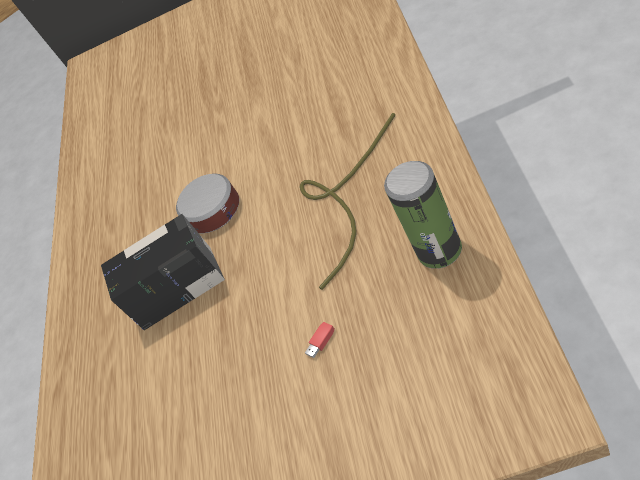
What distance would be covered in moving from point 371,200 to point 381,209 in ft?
0.075

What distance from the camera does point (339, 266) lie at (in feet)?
2.978

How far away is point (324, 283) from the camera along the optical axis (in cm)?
90.1

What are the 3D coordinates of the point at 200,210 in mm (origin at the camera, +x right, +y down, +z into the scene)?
(-162, -40, 1019)

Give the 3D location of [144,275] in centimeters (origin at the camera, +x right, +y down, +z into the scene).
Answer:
(-21.5, 4.4, 92.1)

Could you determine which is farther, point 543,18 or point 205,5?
point 543,18

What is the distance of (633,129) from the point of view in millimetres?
1652

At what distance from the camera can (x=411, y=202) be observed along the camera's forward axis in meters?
0.764

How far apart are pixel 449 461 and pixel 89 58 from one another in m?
1.095

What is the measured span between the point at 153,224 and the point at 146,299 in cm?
18.3

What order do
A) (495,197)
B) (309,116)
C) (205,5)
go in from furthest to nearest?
(495,197) → (205,5) → (309,116)

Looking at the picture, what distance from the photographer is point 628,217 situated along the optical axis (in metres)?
1.526

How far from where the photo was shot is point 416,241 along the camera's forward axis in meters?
0.821

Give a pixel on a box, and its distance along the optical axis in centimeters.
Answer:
(161, 272), 92.2 centimeters

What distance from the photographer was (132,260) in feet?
3.102

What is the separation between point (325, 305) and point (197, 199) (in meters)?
0.265

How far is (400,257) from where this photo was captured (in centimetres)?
88.8

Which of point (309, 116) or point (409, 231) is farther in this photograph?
point (309, 116)
